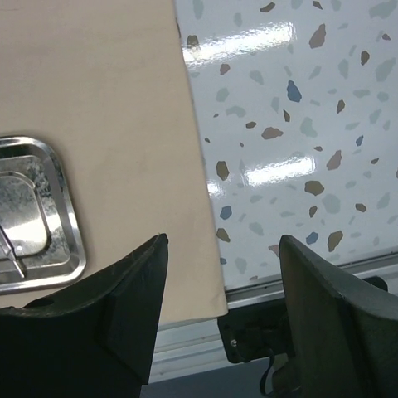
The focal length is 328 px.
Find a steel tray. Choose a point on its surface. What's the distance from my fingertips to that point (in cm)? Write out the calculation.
Where the fingertips would meet: pixel (223, 243), depth ≈ 14.9 cm
Steel tray: pixel (71, 219), depth ≈ 33.5 cm
Forward = object depth − fingertip depth = 33.5 − 14.9 = 18.6 cm
Right of the fingertips ≈ -15.8 cm
Down from the fingertips ≈ -0.2 cm
Distance = √(forward² + right² + down²) = √(18.6² + (-15.8)² + (-0.2)²) = 24.4 cm
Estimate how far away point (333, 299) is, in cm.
7.7
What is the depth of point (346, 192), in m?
0.348
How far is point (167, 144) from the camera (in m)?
0.323
